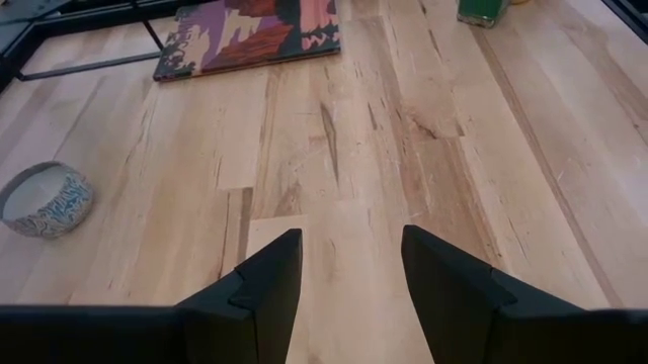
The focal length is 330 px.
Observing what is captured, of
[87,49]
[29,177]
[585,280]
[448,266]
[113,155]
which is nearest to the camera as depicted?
[448,266]

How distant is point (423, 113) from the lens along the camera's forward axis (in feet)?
0.953

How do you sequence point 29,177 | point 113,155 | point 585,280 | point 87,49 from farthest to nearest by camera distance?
point 87,49 → point 113,155 → point 29,177 → point 585,280

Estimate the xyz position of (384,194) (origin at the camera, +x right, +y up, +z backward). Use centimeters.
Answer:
(4.4, -0.7, -24.9)

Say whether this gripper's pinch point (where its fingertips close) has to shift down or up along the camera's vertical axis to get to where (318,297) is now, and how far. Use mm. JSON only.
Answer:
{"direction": "down", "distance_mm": 54}

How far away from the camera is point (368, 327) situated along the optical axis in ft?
0.650

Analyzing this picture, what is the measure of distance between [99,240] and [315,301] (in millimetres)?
186

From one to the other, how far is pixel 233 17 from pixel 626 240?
449 mm

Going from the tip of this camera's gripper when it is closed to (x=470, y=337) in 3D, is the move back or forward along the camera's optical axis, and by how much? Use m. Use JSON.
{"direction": "back", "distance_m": 0.042}

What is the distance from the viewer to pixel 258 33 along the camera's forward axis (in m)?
0.387

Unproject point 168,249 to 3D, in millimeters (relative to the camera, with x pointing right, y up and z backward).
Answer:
(-121, -49, -249)

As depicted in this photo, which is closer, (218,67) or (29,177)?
(29,177)

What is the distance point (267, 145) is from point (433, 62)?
0.608ft

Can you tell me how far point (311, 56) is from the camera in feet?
1.169

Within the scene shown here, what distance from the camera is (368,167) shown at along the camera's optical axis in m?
0.266

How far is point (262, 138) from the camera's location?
11.89 inches

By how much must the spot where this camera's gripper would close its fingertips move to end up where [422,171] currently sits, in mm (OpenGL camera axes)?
(65, 30, -146)

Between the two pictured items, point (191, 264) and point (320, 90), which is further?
point (320, 90)

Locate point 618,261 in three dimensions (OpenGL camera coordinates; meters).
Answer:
(0.178, -0.046, -0.198)

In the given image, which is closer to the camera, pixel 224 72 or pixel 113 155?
pixel 113 155

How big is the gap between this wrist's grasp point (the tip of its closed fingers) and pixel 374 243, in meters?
0.122

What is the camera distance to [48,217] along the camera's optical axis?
0.249m

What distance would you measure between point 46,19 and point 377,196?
1.885ft

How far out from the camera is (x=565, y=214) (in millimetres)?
219

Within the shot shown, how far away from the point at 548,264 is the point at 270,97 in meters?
0.272

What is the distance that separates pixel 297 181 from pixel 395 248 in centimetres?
9.5

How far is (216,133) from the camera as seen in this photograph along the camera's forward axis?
12.35 inches
